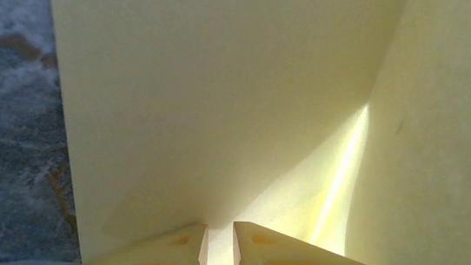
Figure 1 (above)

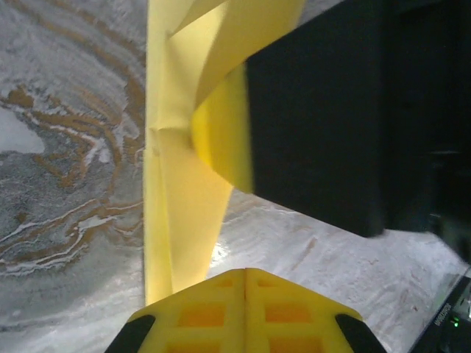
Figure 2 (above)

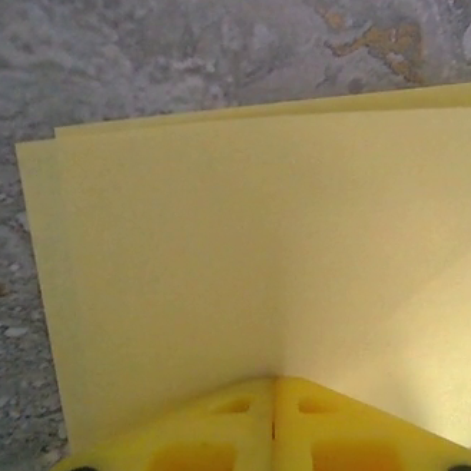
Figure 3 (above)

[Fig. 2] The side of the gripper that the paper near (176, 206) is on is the left.
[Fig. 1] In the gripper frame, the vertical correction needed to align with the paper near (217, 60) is 0.053 m up.
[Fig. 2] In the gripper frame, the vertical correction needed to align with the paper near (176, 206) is 0.014 m up.
